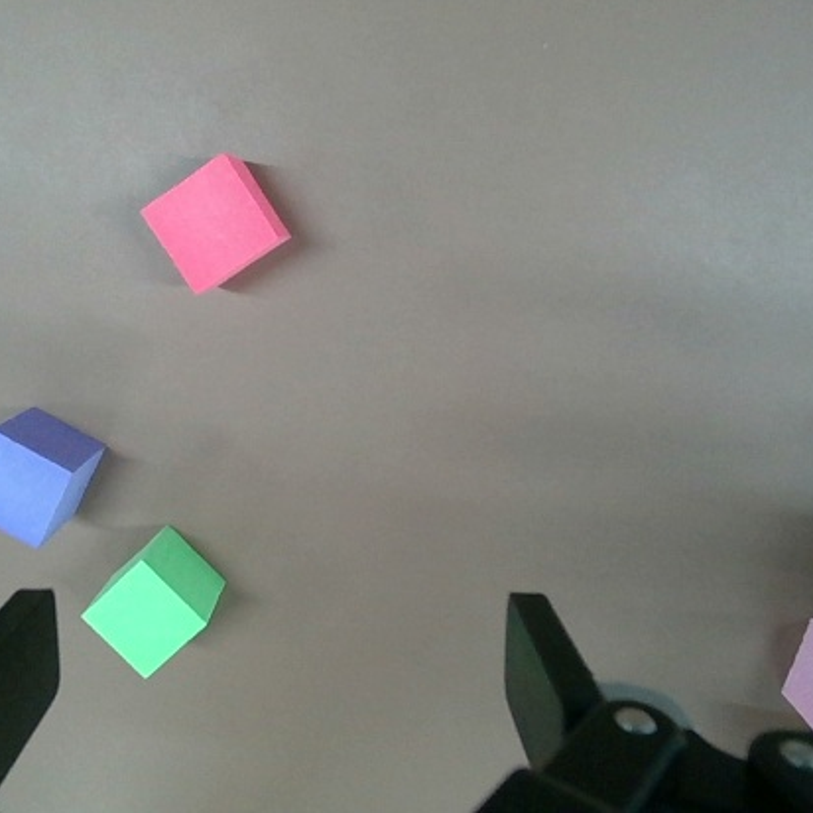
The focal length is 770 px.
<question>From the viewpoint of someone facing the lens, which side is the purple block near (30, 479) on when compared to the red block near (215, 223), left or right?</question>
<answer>Right</answer>
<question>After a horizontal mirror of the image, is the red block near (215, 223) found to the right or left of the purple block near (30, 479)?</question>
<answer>Left</answer>
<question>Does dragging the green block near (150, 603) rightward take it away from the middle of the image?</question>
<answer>No</answer>
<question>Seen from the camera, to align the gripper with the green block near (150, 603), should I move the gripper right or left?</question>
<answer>Left</answer>
